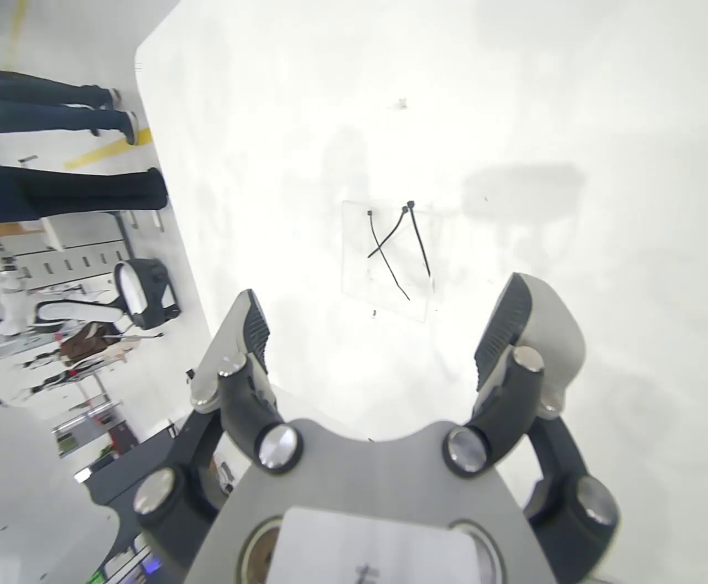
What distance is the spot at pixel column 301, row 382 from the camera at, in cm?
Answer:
41.9
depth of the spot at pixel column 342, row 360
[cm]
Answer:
34.2
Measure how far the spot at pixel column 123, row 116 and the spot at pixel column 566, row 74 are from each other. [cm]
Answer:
308.7
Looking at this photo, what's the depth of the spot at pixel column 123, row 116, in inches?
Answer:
79.0
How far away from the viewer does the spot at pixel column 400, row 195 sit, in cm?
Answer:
23.0
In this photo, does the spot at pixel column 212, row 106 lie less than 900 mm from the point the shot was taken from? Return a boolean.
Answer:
True
